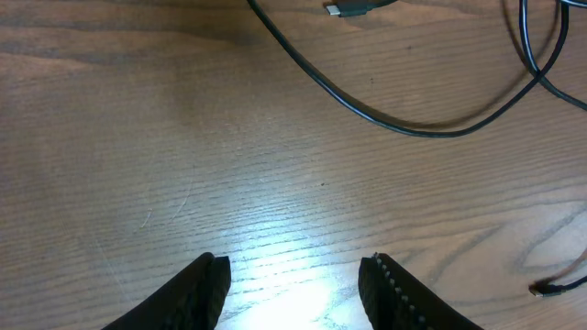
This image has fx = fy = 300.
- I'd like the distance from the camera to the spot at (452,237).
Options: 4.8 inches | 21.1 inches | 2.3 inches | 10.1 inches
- 10.1 inches
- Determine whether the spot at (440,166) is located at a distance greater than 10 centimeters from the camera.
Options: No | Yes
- Yes
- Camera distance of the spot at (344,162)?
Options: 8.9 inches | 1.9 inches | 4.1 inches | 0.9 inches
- 8.9 inches
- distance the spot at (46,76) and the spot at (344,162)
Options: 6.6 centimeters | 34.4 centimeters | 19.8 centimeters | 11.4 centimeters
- 19.8 centimeters
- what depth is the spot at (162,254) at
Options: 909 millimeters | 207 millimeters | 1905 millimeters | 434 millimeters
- 207 millimeters
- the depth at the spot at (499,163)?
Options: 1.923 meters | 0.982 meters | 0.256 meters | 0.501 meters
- 0.256 meters
